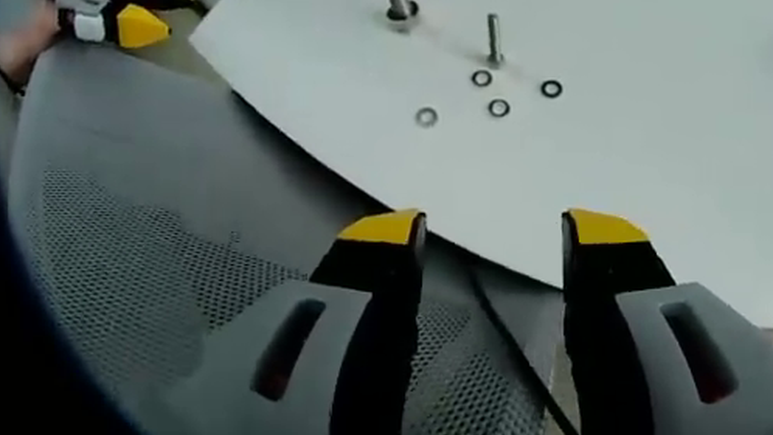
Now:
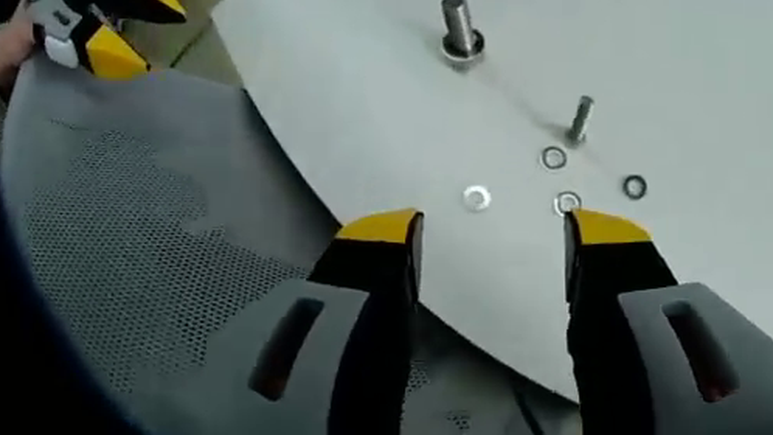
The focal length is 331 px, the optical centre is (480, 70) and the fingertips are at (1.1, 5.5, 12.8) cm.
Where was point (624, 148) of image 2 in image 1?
[541, 61]
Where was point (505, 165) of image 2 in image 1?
[444, 90]
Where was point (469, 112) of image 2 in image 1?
[412, 58]
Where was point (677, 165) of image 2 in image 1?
[592, 70]
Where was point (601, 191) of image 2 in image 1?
[524, 97]
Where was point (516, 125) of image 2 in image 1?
[449, 61]
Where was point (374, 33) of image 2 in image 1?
[332, 19]
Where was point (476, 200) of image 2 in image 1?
[427, 120]
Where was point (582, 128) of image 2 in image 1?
[497, 46]
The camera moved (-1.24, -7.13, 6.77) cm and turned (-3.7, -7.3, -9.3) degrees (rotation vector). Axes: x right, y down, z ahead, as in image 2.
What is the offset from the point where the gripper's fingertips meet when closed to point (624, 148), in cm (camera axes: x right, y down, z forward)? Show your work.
Same point in image 1: (541, 61)
Lens distortion: too large to triangulate
Depth by eye ≈ 22.2 cm
Right of the camera ≈ 10.6 cm
Down from the camera ≈ 5.7 cm
Offset = (right, down, depth) − fingertips = (10.6, 5.7, 22.2) − (1.1, 5.5, 12.8) = (9.5, 0.2, 9.4) cm
Between the fingers? no
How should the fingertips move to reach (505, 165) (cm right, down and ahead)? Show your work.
Same point in image 1: (444, 90)
Lens distortion: small
Corrected for the turn = (444, 90) rotated by (3.7, 7.3, 9.3) degrees = (485, 66)
Shift in y = 66 − 165 = -99 px
Pixels from centre = 66 − 70 = -4 px
Depth = (focal length × move down − pixels from centre × move ahead) / shift = (331 × (-7.13) − (-4) × 6.77) / (-99) = (-2360.03 − (-27.08)) / (-99) = -2332.95 / (-99) = 23.6 cm
Right of the camera ≈ 1.8 cm
Down from the camera ≈ 7.0 cm
Offset = (right, down, depth) − fingertips = (1.8, 7.0, 23.6) − (1.1, 5.5, 12.8) = (0.7, 1.5, 10.8) cm
Between the fingers? no
